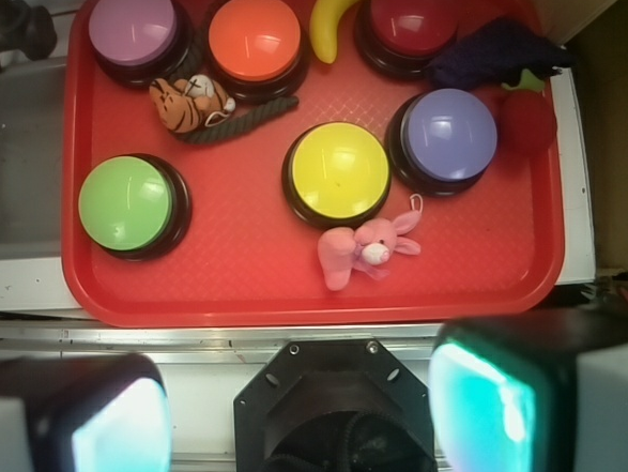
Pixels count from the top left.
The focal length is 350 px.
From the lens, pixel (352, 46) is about 298 mm away.
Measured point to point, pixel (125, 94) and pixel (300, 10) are 164 mm apart.
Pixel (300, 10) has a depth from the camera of 297 mm.
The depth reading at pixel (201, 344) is 269 mm.
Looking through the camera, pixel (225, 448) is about 264 mm away.
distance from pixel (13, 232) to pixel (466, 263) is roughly 378 mm
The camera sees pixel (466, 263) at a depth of 289 mm.
